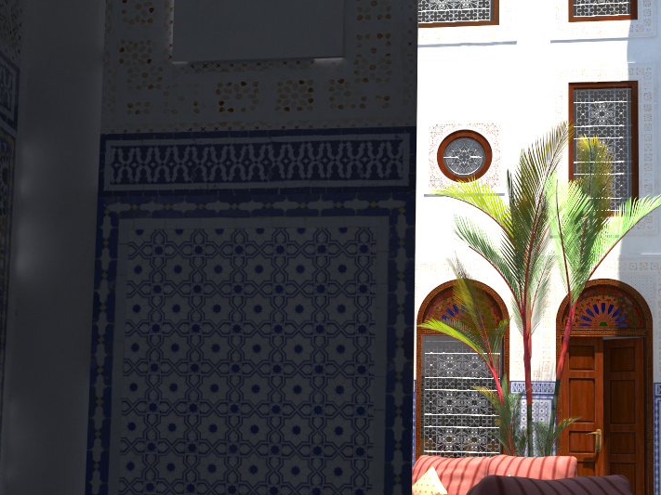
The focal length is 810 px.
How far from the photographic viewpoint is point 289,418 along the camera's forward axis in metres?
1.13

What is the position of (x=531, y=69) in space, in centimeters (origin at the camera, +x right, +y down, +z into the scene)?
(143, -125, 613)

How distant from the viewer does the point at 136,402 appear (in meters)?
1.16

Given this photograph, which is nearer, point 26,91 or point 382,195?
point 382,195

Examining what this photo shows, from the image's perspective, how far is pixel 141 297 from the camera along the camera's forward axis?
3.93ft

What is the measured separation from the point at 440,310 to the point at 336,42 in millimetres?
4675

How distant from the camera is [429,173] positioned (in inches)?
237

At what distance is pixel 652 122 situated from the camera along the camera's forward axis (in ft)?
19.5

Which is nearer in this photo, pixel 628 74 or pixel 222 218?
pixel 222 218

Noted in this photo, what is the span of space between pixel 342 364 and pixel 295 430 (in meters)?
0.12

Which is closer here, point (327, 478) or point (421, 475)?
point (327, 478)

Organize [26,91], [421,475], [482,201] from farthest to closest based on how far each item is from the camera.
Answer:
[482,201] > [421,475] > [26,91]

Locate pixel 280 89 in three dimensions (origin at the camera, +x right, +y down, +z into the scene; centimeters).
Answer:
(-7, -23, 125)

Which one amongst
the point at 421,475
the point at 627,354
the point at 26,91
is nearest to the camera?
the point at 26,91

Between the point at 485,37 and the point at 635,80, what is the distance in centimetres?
109

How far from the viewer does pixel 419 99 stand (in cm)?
616

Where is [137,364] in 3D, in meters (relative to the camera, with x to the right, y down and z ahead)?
(-0.28, 0.17, 1.18)

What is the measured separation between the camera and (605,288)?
572 centimetres

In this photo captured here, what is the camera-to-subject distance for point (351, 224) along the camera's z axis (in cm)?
119

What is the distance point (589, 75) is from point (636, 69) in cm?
32

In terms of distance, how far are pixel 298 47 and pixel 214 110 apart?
0.15 m

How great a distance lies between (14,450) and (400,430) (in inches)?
22.7

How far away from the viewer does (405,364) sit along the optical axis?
1134 millimetres
